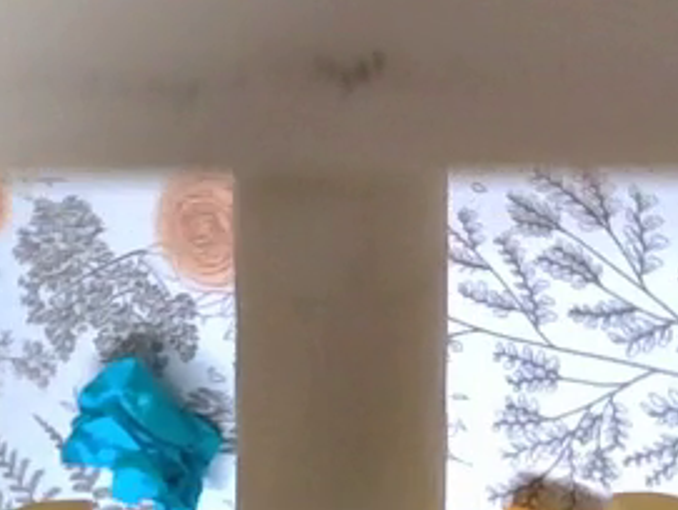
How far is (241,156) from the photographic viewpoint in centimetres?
7.7

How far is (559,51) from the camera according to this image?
0.247 feet

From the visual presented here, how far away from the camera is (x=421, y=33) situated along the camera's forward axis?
0.075 meters

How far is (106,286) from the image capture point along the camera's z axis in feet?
1.120

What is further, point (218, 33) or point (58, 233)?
point (58, 233)

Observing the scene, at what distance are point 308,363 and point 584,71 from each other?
0.033 m

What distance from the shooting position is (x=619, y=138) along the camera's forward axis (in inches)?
3.03

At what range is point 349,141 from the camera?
3.04 inches

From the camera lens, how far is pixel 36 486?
1.238 feet

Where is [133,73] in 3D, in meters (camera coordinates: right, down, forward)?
(-0.016, -0.014, 0.076)

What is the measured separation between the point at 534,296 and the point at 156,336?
0.134m

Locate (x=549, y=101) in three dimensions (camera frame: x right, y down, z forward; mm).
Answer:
(16, -12, 76)

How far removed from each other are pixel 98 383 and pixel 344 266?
0.269 metres

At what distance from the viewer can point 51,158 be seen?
0.257 ft

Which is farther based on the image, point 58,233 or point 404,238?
point 58,233

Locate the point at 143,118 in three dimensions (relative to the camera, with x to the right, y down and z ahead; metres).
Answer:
(-0.015, -0.011, 0.077)

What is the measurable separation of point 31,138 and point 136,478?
24.2cm

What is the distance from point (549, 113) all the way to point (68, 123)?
1.50 inches

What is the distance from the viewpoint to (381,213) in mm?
81

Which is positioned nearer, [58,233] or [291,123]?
[291,123]
